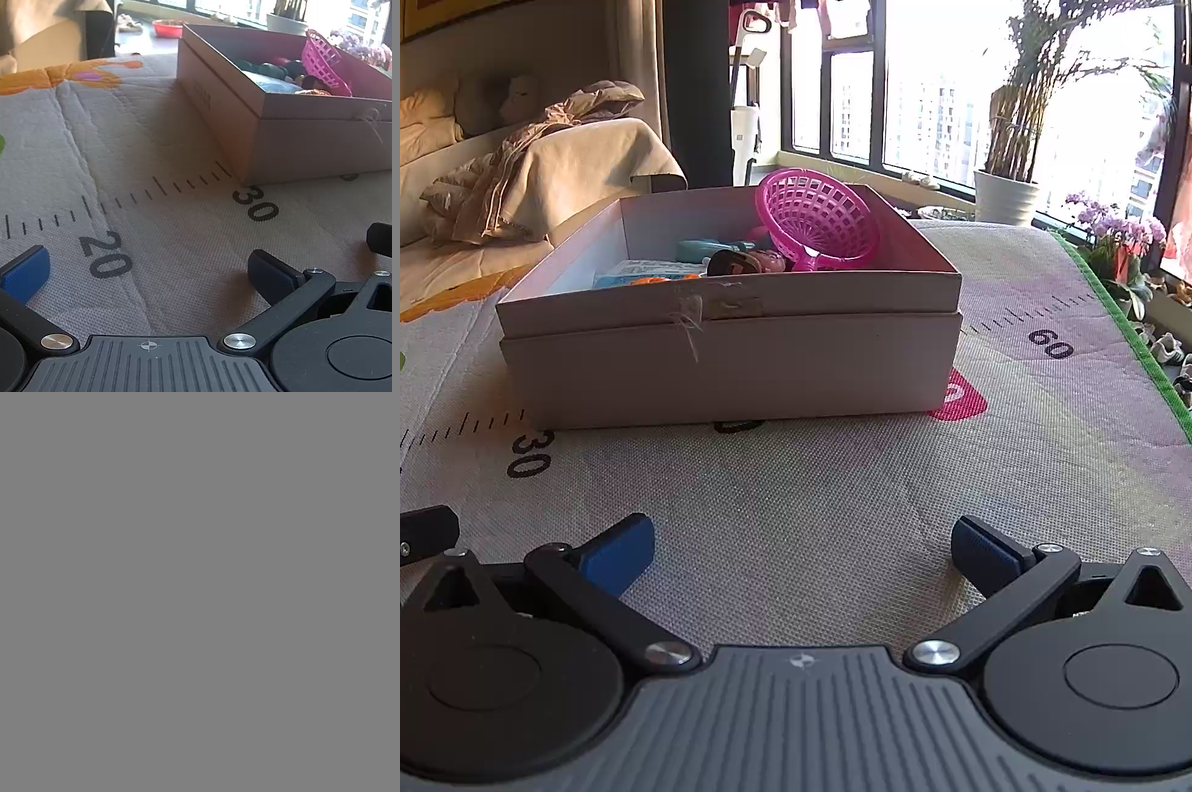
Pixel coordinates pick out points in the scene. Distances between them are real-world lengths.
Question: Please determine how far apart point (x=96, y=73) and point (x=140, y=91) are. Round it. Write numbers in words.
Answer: seven centimetres

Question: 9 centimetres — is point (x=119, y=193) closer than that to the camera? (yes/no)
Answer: no

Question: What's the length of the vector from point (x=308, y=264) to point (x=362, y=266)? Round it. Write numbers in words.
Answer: four centimetres

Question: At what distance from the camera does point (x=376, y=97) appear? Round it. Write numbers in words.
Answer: twenty-eight centimetres

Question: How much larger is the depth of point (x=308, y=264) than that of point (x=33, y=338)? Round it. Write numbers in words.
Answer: ten centimetres

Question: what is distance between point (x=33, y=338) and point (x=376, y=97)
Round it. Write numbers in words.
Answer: thirty-five centimetres

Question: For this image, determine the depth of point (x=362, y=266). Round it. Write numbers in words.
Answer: sixteen centimetres

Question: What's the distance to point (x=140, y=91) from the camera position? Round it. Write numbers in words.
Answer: thirty centimetres

